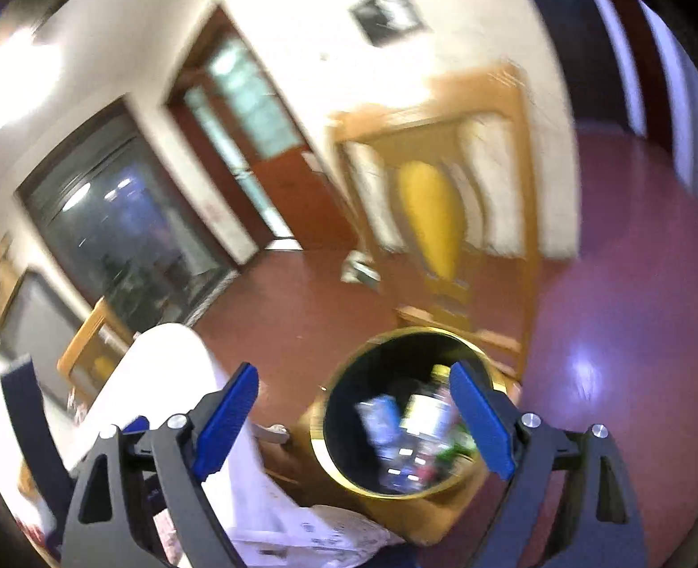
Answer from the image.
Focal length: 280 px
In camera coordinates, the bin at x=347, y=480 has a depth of 0.26 m.
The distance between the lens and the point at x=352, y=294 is 1.67 m.
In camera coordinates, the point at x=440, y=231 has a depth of 0.47 m.
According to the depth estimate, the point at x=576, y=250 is 0.99 m from the camera.
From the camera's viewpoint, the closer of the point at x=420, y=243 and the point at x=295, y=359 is the point at x=420, y=243.
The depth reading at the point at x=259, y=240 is 3.00 m.
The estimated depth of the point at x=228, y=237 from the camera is 2.76 m.
